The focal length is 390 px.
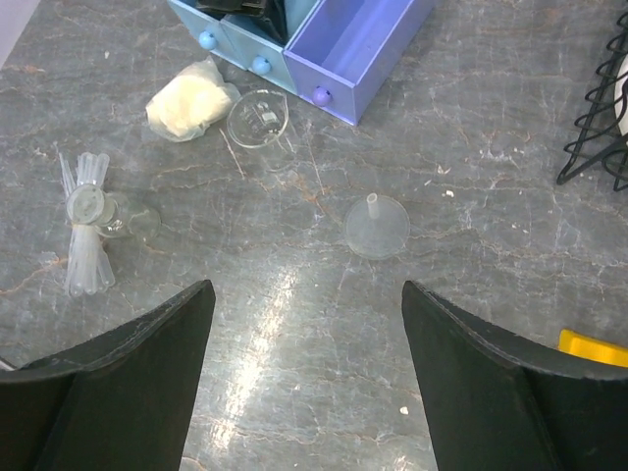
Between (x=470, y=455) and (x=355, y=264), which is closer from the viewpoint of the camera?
(x=470, y=455)

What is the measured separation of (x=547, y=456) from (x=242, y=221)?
0.361 m

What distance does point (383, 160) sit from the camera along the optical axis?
386 mm

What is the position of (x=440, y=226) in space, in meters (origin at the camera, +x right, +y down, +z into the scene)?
(0.121, -0.010, 0.363)

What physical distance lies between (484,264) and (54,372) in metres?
0.346

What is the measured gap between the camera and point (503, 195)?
357mm

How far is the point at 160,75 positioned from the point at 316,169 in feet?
0.773

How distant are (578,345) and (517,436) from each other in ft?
0.999

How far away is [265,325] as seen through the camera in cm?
37.5

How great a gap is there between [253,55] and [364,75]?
4.90 inches

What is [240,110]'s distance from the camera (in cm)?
43.0

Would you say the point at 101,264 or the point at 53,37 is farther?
the point at 53,37

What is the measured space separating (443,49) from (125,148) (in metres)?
0.373

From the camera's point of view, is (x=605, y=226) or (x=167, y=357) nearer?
(x=167, y=357)

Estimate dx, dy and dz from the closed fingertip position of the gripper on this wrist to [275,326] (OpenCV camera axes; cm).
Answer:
(-3.4, 6.7, 22.5)

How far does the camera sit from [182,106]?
408mm

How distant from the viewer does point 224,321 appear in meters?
0.384

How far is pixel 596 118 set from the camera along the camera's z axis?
35.1 cm

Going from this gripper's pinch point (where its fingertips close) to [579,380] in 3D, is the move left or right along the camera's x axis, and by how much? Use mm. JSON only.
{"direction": "right", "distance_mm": 39}

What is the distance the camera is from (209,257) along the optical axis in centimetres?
40.1

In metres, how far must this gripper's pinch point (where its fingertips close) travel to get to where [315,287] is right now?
0.227

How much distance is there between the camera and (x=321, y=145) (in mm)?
402

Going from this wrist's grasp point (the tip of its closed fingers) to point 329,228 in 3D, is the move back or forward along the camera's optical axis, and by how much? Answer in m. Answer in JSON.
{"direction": "forward", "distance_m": 0.234}

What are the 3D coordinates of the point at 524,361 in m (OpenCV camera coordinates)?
(0.041, 0.024, 0.073)

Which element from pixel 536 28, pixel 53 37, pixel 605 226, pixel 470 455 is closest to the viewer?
pixel 470 455

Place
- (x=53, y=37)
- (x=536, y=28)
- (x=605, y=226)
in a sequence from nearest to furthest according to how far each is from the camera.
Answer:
1. (x=605, y=226)
2. (x=536, y=28)
3. (x=53, y=37)

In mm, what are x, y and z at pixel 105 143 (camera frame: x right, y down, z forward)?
(-248, -111, 457)
